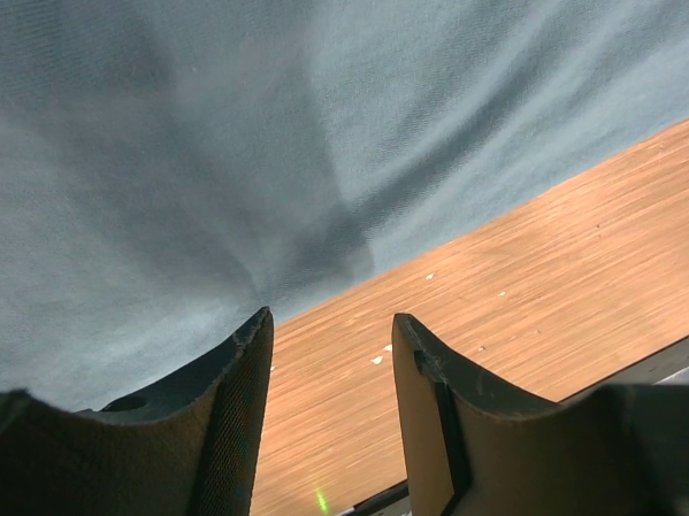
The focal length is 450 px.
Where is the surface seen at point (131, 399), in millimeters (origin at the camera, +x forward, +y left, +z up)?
(76, 36, -24)

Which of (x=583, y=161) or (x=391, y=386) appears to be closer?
(x=583, y=161)

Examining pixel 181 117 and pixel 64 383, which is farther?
pixel 64 383

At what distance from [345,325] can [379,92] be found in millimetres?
109

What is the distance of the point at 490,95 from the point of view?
0.463 ft

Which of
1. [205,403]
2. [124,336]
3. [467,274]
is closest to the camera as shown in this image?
[205,403]

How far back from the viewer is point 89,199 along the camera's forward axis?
0.115 metres

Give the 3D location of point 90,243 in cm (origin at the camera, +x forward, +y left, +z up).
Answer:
(12.4, 7.0, 0.4)

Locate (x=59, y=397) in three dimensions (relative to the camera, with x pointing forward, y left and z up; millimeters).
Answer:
(163, 105, -51)

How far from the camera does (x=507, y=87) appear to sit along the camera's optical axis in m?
0.142

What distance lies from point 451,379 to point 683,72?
164mm

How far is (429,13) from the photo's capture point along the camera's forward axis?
0.376 ft

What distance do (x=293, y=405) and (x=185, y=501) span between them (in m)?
0.180

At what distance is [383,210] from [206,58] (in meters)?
0.078

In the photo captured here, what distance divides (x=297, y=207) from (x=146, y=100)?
5.4 centimetres

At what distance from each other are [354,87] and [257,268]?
0.068 m

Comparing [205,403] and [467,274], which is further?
[467,274]

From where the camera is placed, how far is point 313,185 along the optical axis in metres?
0.140

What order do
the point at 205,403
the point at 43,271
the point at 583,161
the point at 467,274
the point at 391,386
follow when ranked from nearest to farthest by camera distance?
1. the point at 205,403
2. the point at 43,271
3. the point at 583,161
4. the point at 467,274
5. the point at 391,386

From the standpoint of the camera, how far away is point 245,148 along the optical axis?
0.400 ft

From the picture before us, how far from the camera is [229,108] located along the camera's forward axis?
11.2 centimetres

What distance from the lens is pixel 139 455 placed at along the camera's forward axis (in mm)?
48

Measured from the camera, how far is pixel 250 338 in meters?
0.113
